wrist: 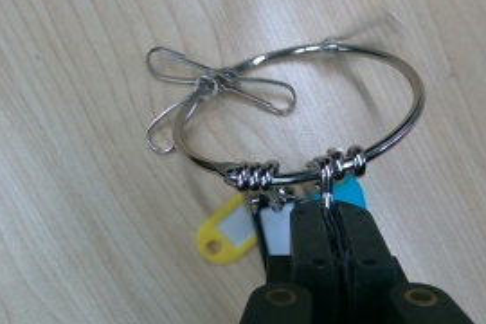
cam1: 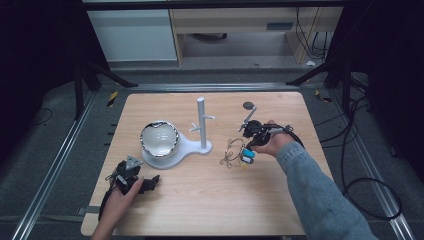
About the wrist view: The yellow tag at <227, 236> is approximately 2.6 cm in width.
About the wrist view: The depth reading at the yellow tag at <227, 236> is 16.7 cm.
